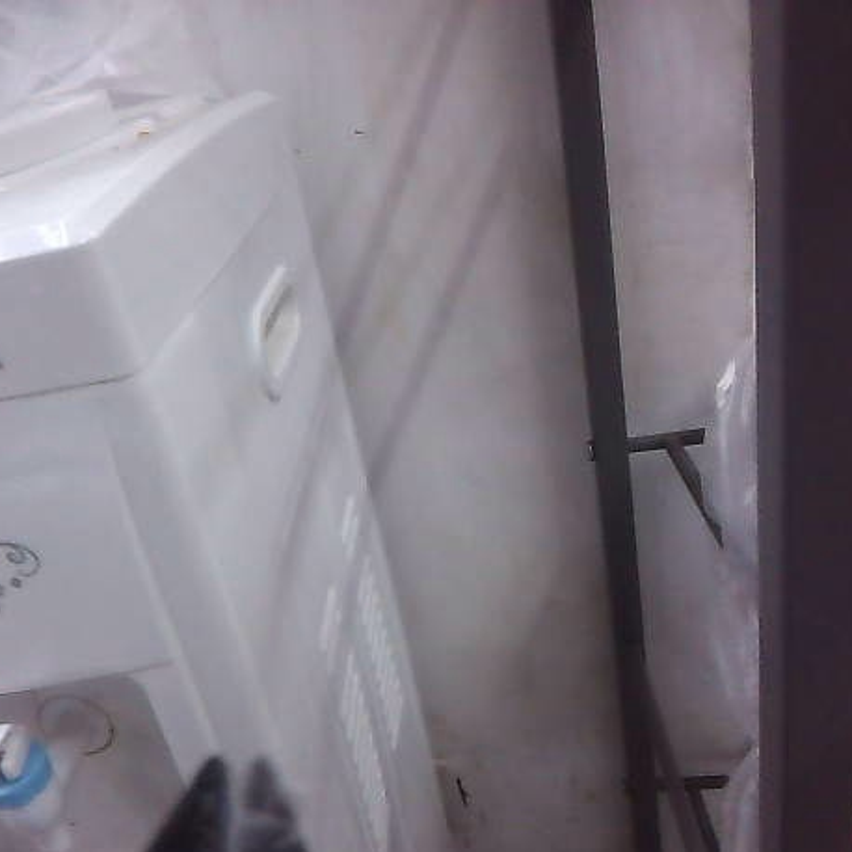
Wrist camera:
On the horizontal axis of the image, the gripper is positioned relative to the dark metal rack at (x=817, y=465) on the left.
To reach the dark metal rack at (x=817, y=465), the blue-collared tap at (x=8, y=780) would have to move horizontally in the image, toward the right.
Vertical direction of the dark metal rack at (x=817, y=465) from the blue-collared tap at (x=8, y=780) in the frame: up
